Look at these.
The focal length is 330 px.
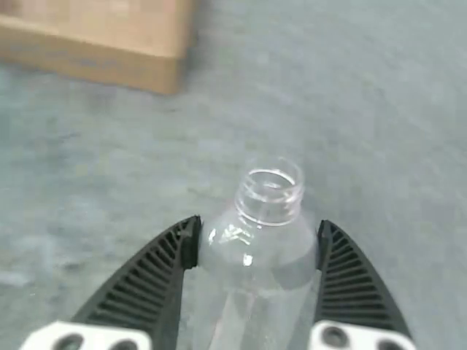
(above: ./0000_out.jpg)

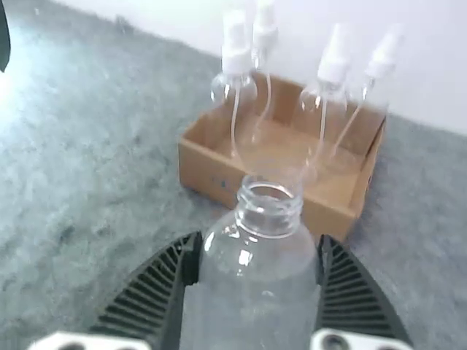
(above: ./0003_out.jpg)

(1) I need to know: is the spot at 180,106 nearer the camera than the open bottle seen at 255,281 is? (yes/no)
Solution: No
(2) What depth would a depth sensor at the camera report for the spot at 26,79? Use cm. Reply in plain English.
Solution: Approximately 41.7 centimetres.
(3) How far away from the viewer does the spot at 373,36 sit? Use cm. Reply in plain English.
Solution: About 41.3 centimetres.
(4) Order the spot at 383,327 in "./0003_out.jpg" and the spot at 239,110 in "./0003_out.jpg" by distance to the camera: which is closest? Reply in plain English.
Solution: The spot at 383,327 in "./0003_out.jpg" is the nearer one.
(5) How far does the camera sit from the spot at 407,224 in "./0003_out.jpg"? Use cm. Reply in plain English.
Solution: Estimated at 30.3 centimetres.
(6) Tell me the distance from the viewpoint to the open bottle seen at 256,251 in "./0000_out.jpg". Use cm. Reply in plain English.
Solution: The depth is 12.0 centimetres.
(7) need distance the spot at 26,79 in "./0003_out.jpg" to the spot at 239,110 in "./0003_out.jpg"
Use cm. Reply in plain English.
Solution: About 30.4 centimetres.
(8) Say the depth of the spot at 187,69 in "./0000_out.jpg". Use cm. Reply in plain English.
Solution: That's 29.1 centimetres.
